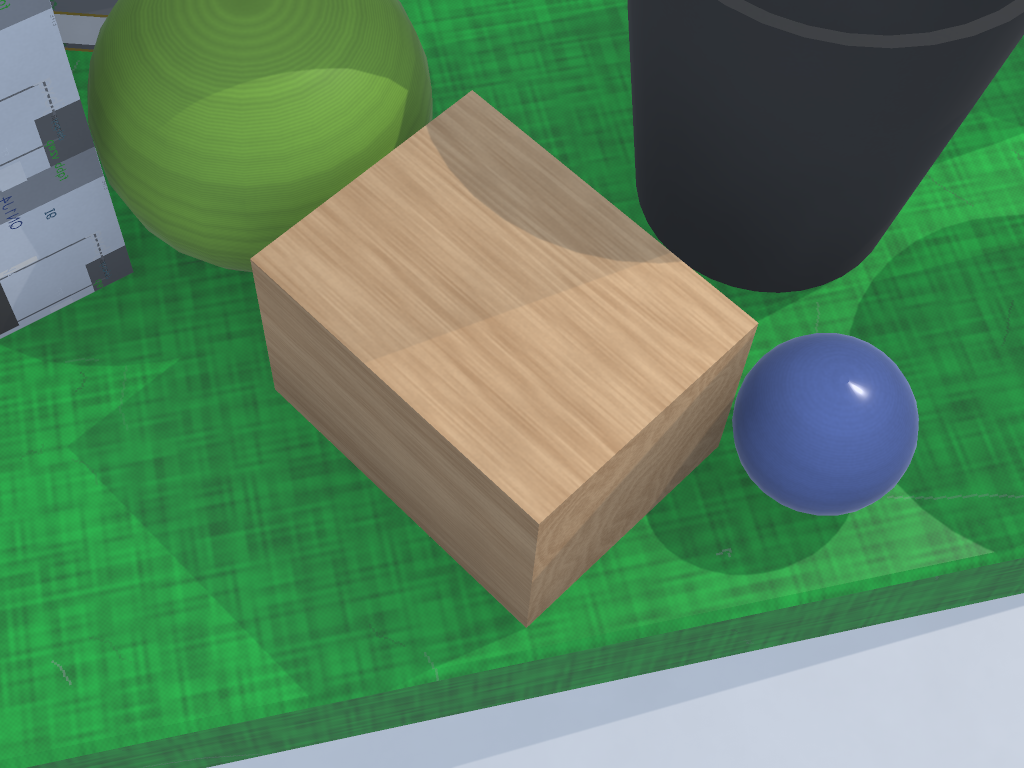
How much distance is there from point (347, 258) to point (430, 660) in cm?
8.7

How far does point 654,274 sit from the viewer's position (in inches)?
12.96

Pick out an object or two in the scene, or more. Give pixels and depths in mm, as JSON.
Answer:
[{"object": "block", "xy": [500, 351], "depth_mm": 319}]

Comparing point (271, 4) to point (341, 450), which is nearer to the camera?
point (271, 4)

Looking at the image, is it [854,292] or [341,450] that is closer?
[341,450]

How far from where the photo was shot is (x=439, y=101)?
418mm

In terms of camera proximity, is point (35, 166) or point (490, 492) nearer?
point (490, 492)

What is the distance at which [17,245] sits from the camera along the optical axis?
0.356 m

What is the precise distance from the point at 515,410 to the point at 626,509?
0.046 meters

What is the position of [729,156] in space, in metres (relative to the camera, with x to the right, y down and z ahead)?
(0.046, -0.048, 0.342)

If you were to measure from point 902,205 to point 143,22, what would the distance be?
6.90 inches

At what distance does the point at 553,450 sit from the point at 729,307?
4.9 cm

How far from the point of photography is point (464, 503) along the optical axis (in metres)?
0.326

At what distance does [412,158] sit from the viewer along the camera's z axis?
0.341m

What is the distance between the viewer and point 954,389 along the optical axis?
1.252 ft

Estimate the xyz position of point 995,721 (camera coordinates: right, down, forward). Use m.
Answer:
(0.370, 0.258, 1.241)

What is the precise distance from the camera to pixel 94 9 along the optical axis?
0.409 metres

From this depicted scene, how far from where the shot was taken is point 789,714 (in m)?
1.238
